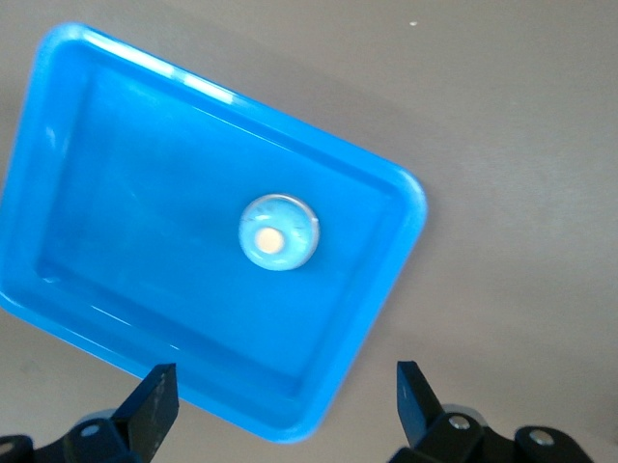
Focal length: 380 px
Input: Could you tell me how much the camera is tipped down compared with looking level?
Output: Approximately 77 degrees.
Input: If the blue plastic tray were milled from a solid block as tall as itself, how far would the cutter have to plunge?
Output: Approximately 3.0 cm.
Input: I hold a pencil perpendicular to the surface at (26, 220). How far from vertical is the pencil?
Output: Approximately 70 degrees.
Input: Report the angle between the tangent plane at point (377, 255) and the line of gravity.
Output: Approximately 23 degrees.
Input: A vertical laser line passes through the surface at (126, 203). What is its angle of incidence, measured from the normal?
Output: Approximately 0 degrees.
